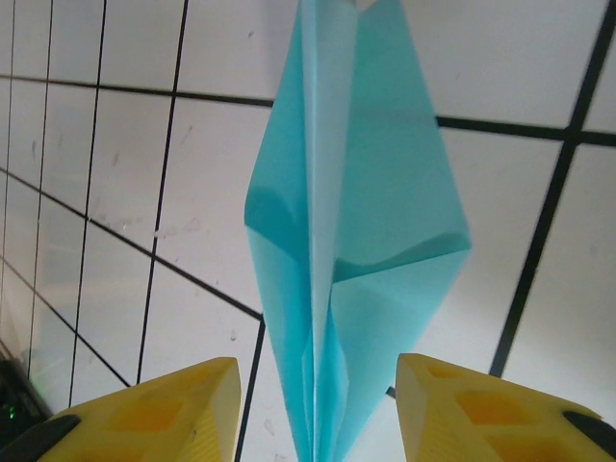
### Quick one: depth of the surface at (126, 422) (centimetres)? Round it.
7 centimeters

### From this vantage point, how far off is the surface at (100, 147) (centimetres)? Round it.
28 centimeters

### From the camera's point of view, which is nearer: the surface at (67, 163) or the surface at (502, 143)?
the surface at (502, 143)

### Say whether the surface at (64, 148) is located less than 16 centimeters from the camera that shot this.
no

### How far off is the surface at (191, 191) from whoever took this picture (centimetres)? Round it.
21 centimeters

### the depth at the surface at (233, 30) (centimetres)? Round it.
19 centimeters

